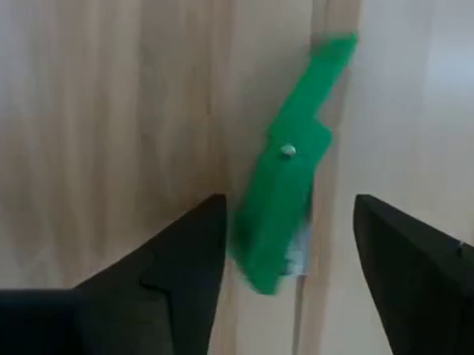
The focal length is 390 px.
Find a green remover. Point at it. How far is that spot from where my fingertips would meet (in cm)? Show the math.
Where the fingertips would meet: pixel (293, 210), depth ≈ 11.0 cm
Green remover: pixel (285, 167), depth ≈ 10.6 cm
Ahead = object depth - fingertip depth = 10.6 - 11.0 = -0.4 cm
Right of the fingertips ≈ -0.3 cm
Down from the fingertips ≈ -1.2 cm
Distance = √(ahead² + right² + down²) = √((-0.4)² + (-0.3)² + (-1.2)²) = 1.3 cm
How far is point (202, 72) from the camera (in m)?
0.105
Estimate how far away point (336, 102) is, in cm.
12.1
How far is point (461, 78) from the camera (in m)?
0.137
